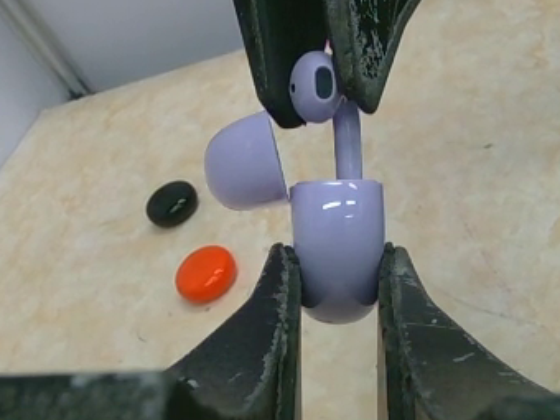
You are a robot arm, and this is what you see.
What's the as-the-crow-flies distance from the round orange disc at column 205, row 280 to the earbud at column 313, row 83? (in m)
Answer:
Close to 0.378 metres.
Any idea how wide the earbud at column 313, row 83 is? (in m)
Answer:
Maybe 0.010 metres.
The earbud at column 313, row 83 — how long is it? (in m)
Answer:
My estimate is 0.015 metres.
